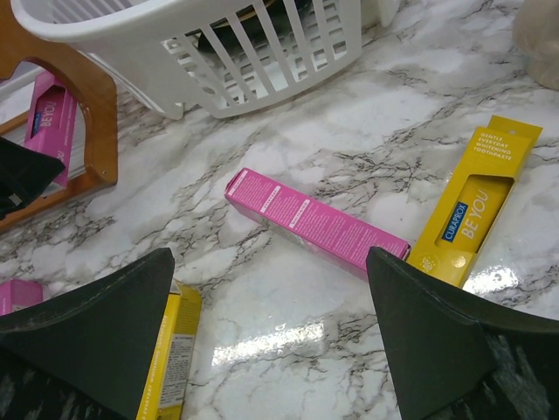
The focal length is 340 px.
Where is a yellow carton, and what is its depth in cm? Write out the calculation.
Pixel: (474, 197)
Endpoints: (449, 183), (501, 209)
Span in the image = √((501 − 449)² + (209 − 183)²) = 58 px
Actual span ≈ 4.3 cm
Distance = focal length × actual span ÷ span in the image = 340 × 4.3 ÷ 58 = 25.2 cm
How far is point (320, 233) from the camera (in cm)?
26.3
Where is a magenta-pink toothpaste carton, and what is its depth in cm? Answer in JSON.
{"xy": [51, 120], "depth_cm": 39.7}
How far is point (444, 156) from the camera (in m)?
0.29
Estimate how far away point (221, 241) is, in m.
0.33
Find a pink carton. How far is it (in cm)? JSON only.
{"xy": [334, 235], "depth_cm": 25.9}
